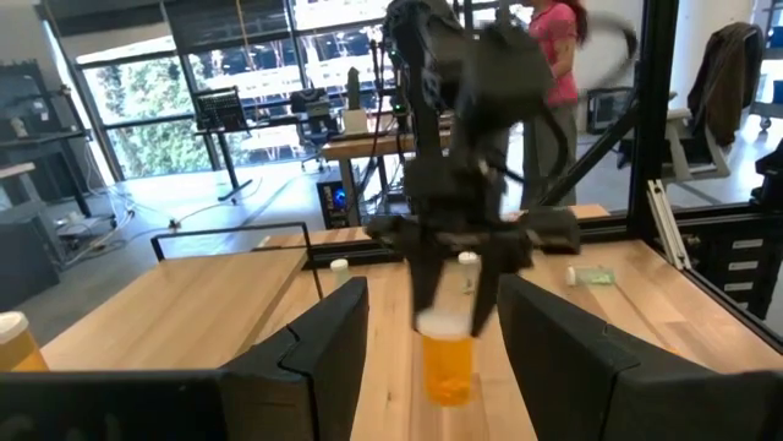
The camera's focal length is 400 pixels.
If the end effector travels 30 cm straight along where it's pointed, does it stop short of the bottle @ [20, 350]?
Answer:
Nope
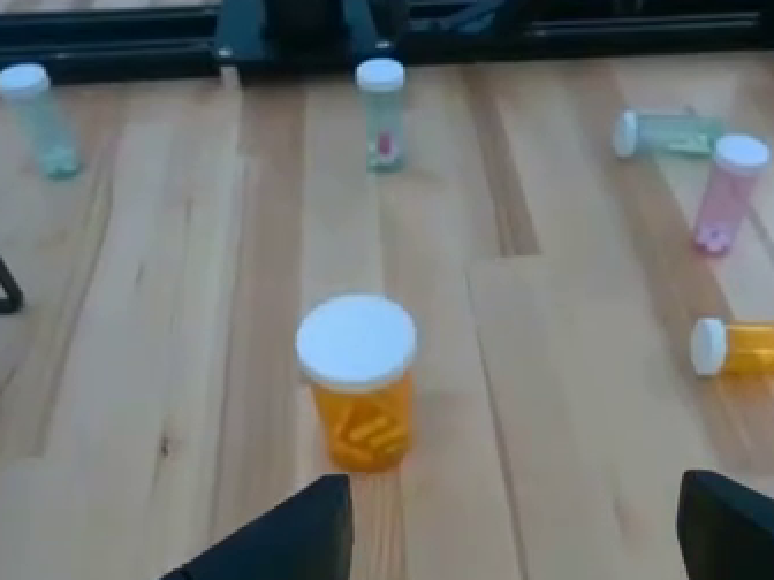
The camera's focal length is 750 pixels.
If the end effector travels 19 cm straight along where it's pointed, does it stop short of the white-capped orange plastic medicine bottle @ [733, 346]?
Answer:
Yep
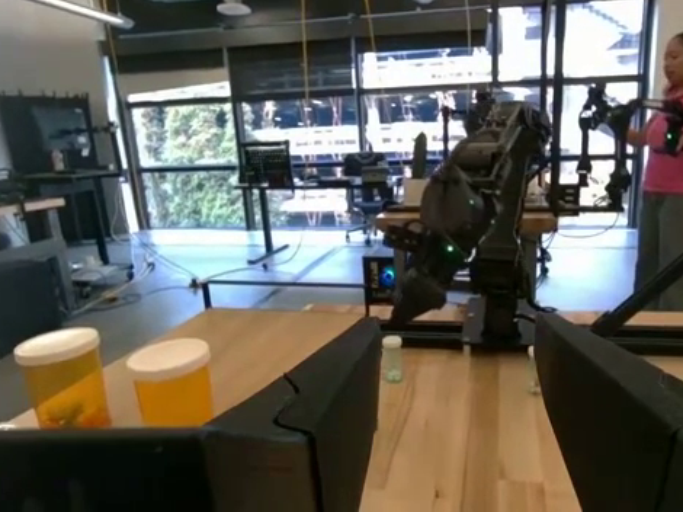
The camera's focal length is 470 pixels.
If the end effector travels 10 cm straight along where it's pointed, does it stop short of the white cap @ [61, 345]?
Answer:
Yep
